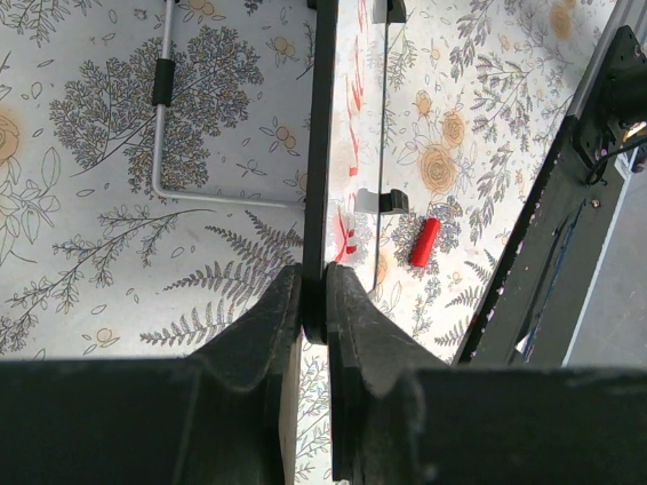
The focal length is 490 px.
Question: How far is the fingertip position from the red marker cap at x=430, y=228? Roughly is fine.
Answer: 26 centimeters

